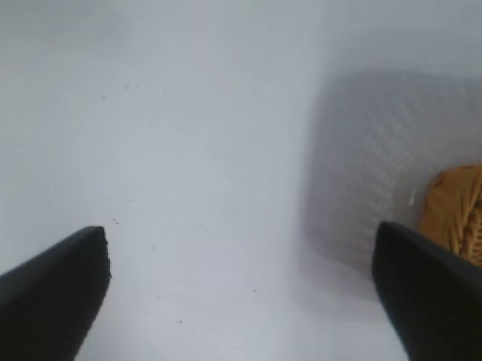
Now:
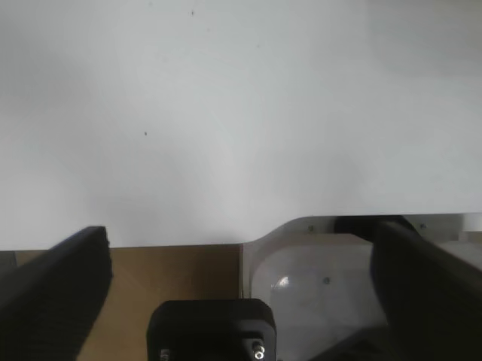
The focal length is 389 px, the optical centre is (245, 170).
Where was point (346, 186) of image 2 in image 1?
out of view
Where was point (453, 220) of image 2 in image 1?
out of view
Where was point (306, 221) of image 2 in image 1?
out of view
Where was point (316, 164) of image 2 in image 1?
out of view
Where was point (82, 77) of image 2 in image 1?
out of view
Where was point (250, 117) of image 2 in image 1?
out of view
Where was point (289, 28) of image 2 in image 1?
[260, 342]
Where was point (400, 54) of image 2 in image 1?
out of view
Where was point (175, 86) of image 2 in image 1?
out of view
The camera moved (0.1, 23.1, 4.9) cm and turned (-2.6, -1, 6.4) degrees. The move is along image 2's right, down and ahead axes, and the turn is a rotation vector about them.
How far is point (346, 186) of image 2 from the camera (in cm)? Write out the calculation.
Match in image 1: out of view, so can't triangulate
Estimated depth ≈ 32.2 cm
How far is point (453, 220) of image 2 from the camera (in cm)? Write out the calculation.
Match in image 1: out of view, so can't triangulate
Estimated depth ≈ 34.8 cm
